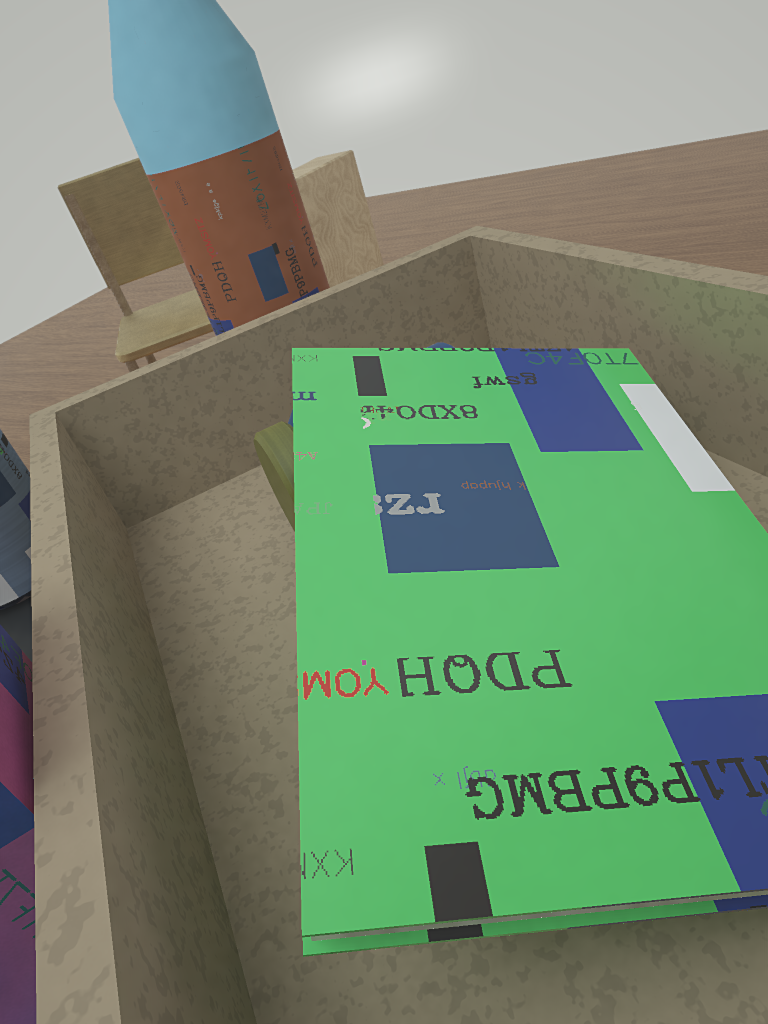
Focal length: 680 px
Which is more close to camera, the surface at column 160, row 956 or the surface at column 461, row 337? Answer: the surface at column 160, row 956
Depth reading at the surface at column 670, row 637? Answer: 0.164 m
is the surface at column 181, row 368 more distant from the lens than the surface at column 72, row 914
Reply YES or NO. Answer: YES
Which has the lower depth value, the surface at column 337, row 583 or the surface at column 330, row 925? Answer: the surface at column 330, row 925
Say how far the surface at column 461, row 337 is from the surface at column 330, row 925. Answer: 0.340 m
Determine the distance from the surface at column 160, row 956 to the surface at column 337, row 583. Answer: 0.083 m
